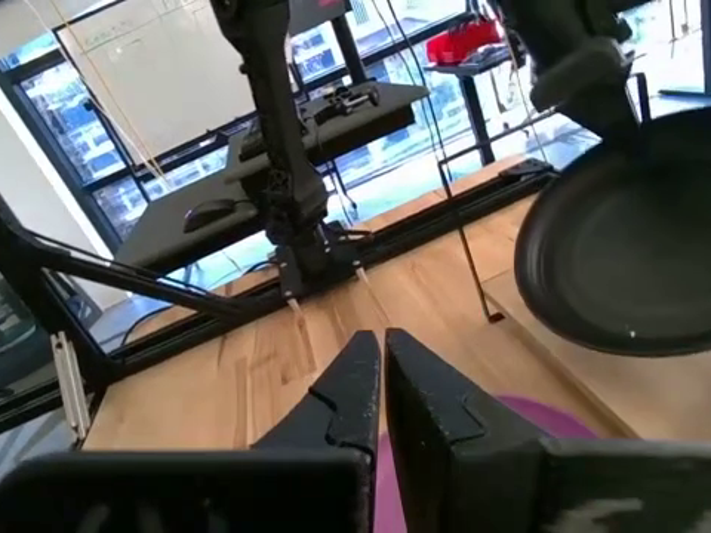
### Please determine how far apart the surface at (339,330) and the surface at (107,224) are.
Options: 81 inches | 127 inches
127 inches

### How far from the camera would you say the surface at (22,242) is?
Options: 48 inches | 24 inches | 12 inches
24 inches

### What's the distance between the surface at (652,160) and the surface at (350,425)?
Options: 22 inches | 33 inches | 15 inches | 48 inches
15 inches

